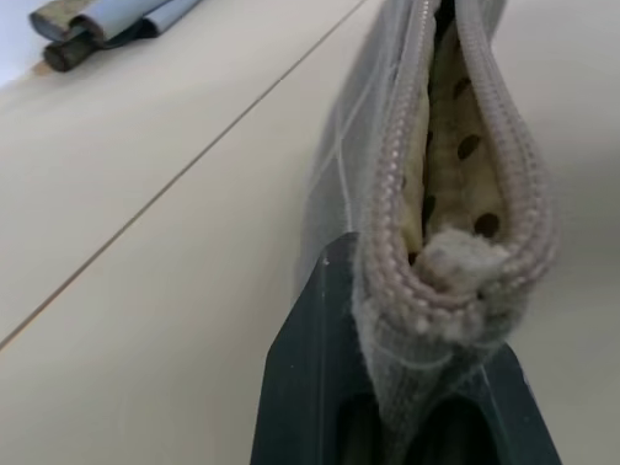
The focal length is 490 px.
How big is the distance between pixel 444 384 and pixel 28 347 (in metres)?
0.21

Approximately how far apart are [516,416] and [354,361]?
2.1 centimetres

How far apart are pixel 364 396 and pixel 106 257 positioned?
0.21 m

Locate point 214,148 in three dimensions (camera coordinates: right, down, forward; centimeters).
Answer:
(-5.5, -4.9, 28.5)

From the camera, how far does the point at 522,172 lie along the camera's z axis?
6.0cm

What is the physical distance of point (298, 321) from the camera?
0.07 meters

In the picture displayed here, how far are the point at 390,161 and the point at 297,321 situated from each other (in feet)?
0.08

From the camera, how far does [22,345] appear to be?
21.9cm

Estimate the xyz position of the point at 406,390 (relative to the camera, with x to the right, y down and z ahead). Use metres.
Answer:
(0.012, 0.020, 0.060)

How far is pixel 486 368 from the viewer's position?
6.1 cm

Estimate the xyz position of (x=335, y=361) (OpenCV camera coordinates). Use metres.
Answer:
(0.003, 0.016, 0.061)

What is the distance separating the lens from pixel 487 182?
2.55 inches

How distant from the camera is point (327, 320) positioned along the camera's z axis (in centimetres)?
6.5

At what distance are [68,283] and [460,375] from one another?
22.4 centimetres

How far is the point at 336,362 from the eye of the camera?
61 millimetres

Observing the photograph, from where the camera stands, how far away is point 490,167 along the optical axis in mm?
64

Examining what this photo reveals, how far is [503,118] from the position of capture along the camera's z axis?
0.216ft
